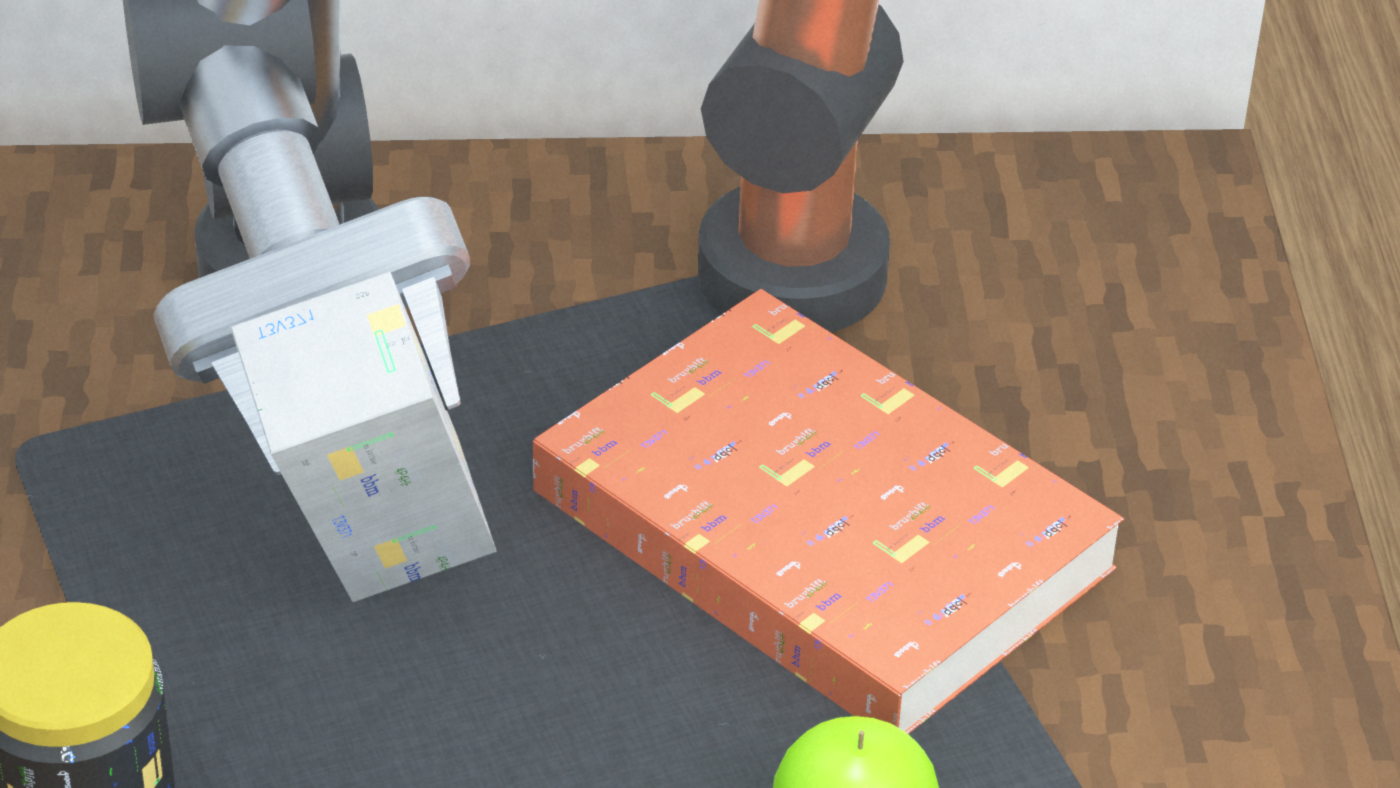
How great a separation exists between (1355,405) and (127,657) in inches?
67.74

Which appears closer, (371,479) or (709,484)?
(371,479)

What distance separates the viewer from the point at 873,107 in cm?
177.0

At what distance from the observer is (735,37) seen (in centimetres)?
198.6

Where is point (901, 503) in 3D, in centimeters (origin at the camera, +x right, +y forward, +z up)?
(10.0, 168.7, -5.5)

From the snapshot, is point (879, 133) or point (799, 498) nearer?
point (799, 498)

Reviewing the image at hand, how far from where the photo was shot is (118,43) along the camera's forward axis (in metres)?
1.964

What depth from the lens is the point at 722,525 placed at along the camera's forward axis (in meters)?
1.672

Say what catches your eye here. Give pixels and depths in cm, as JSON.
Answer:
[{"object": "box", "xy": [363, 436], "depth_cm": 147.9}]

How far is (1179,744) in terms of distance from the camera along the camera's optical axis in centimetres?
162.2

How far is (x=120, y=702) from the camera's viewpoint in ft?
4.852

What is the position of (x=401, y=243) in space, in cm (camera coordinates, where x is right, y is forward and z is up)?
(-13.9, 158.0, 7.0)

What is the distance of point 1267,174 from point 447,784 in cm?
182.6

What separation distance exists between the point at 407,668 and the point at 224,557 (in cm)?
12.1

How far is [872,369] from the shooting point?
176.1 cm

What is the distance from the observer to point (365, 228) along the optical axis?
62.40 inches

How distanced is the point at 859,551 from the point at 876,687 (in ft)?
0.281

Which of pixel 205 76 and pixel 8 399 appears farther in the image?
pixel 8 399
